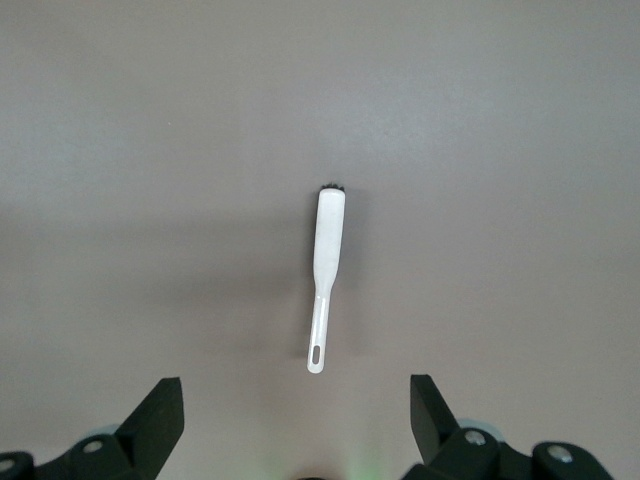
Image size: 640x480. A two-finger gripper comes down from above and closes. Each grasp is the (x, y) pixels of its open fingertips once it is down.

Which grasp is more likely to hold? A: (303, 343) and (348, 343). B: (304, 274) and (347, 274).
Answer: B

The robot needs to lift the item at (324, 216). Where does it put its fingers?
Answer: [[308, 272], [342, 275]]

